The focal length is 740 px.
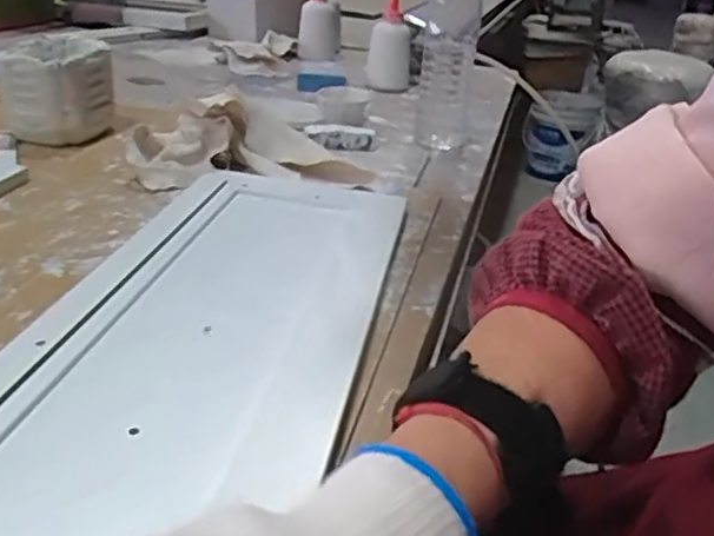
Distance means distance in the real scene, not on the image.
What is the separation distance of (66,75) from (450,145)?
1.353 feet

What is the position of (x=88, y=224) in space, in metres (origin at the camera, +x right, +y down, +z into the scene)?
(-0.202, -0.033, 0.560)

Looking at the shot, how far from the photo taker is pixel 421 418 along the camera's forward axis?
0.263 m

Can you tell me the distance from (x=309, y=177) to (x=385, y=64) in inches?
19.07

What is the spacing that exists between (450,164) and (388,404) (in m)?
0.450

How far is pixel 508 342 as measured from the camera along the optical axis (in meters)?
0.291

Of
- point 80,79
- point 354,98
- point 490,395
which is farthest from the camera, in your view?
point 354,98

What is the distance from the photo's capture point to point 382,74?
1.101 metres

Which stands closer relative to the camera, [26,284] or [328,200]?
[26,284]

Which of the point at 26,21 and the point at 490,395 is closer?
the point at 490,395

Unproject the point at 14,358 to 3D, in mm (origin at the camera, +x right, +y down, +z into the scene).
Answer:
(-174, 46, 380)

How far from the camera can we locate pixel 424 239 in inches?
23.41

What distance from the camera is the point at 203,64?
115.7cm

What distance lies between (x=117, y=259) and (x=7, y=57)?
0.310m

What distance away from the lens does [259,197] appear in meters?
0.608

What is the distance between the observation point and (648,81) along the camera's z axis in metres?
2.547

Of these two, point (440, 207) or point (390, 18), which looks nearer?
point (440, 207)

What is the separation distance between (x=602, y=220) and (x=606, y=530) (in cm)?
16.3

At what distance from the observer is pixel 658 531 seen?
337mm

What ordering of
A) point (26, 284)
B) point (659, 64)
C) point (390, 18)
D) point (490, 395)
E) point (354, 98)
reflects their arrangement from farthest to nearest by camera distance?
point (659, 64) → point (390, 18) → point (354, 98) → point (26, 284) → point (490, 395)

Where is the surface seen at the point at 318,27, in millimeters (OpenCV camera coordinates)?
(-65, -409, 1249)

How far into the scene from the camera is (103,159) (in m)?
0.706

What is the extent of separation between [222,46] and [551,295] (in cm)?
98.3
